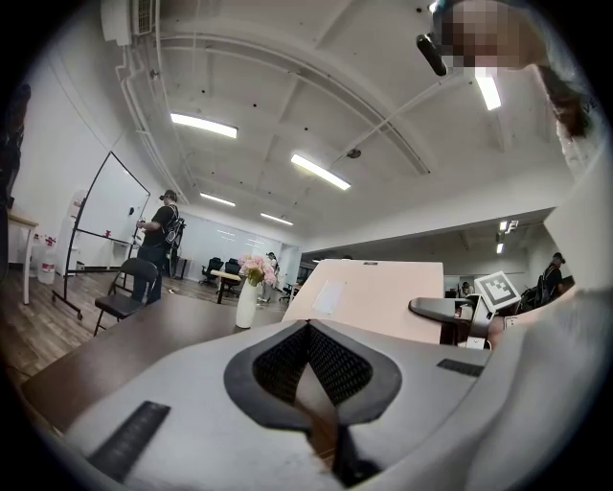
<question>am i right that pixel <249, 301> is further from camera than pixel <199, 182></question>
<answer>nope</answer>
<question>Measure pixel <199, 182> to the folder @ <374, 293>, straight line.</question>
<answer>21.9ft</answer>
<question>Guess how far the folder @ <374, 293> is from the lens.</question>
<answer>0.9ft</answer>
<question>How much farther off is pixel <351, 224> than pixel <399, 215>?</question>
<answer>4.5ft</answer>
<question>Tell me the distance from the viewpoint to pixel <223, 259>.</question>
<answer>16.4ft</answer>
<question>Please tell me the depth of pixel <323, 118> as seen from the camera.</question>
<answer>6.9ft</answer>
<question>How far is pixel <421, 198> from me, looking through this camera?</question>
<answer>7.8ft</answer>
